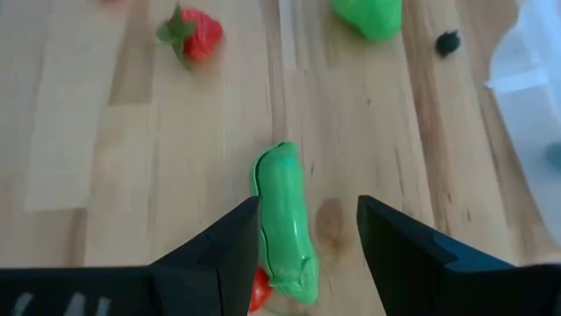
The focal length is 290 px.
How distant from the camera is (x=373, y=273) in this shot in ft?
0.300

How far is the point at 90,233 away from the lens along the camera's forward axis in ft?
0.589

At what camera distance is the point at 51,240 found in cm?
17.9

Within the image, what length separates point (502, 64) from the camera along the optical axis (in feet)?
0.655

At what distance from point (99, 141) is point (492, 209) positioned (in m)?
0.262

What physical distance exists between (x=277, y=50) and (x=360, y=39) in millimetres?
61

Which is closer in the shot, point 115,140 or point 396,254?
point 396,254

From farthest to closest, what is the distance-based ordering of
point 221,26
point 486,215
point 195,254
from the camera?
point 221,26, point 486,215, point 195,254

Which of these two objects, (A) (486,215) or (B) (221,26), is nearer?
(A) (486,215)

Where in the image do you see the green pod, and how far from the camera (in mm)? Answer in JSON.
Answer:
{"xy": [285, 219], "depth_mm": 152}

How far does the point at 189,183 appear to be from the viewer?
0.608 feet

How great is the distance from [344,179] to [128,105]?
0.157 meters

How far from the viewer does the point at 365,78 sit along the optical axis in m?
0.200

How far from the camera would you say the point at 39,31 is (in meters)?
0.214

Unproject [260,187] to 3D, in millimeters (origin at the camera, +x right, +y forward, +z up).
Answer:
(-14, 159, -16)

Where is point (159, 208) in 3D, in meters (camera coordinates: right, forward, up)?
(-0.081, 0.182, -0.031)

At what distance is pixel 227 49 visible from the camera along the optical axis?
206 millimetres

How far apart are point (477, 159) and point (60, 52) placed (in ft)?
1.001
